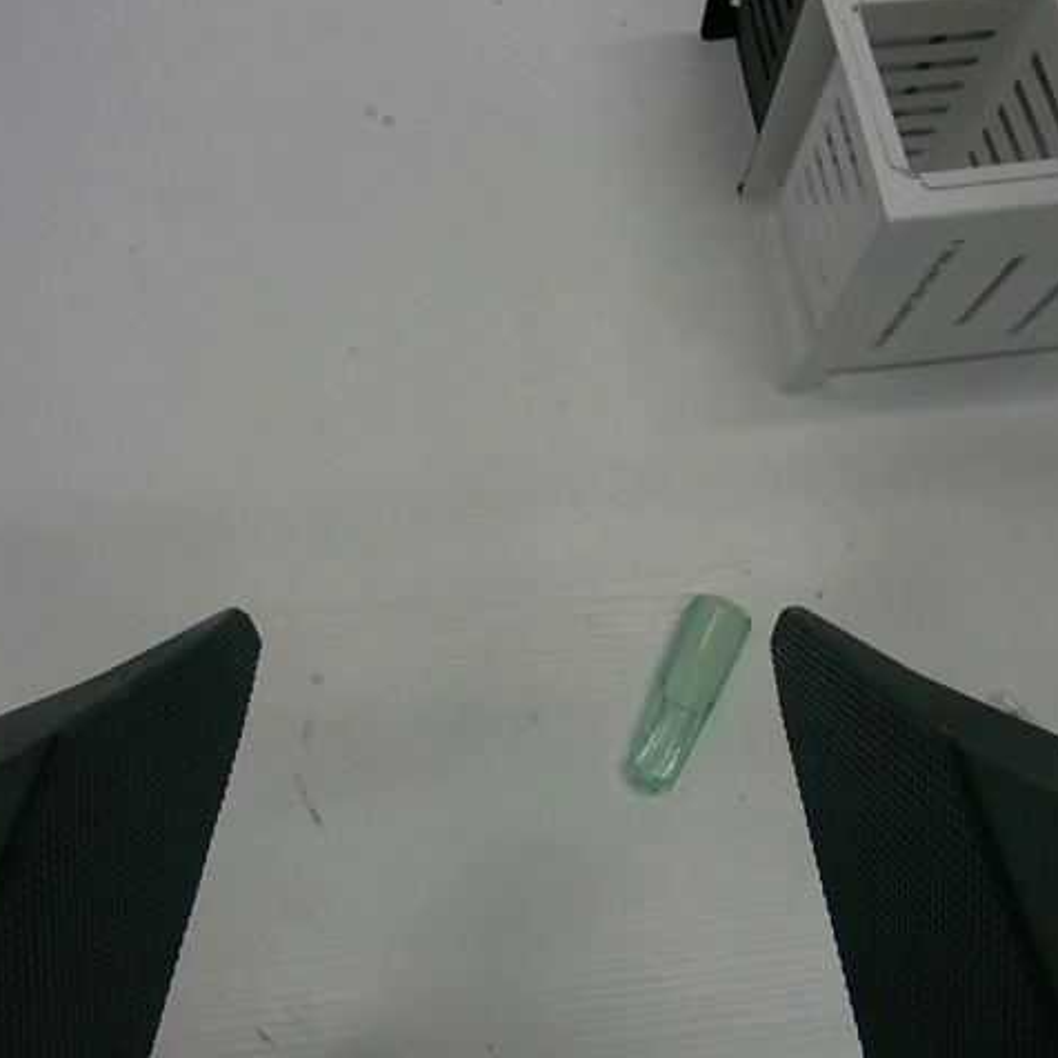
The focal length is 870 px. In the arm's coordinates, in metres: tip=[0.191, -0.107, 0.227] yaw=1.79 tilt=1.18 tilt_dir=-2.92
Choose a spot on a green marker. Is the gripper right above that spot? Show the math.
Green marker: pixel (683, 696)
Where the gripper would land: (532, 771)
Error right in the image ≈ 0.062 m
Error up in the image ≈ 0.028 m
Image right, in the arm's axes = (cos(yaw), sin(yaw)) = (cos(1.79), sin(1.79)) = (-0.217, 0.976)
Image up, in the arm's axes = (-sin(yaw), cos(yaw)) = (-0.976, -0.217)
Move = error right × image right + error up × image up = 0.062 × (-0.217, 0.976) + 0.028 × (-0.976, -0.217) = (-0.041, 0.054) m
Target = tip + move = (0.191, -0.107) + (-0.041, 0.054) = (0.150, -0.053) m
Length of the move = √((-0.041)² + 0.054²) = 0.068 m
Lined up (within 0.02 m)? 0.068 ≥ 0.02, so no
